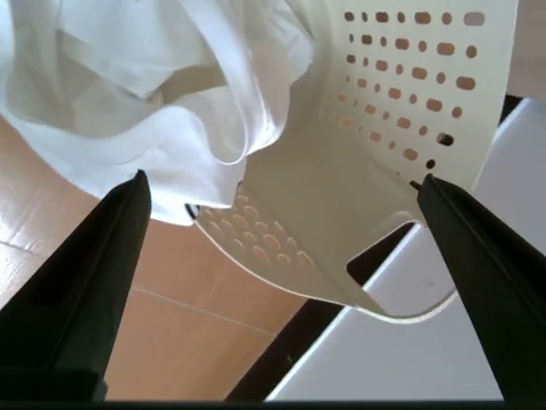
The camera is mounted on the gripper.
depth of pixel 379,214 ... 46.8 cm
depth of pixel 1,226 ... 54.4 cm
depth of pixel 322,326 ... 90.5 cm
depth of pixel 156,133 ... 23.5 cm
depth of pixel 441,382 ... 68.6 cm
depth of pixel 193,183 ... 26.1 cm
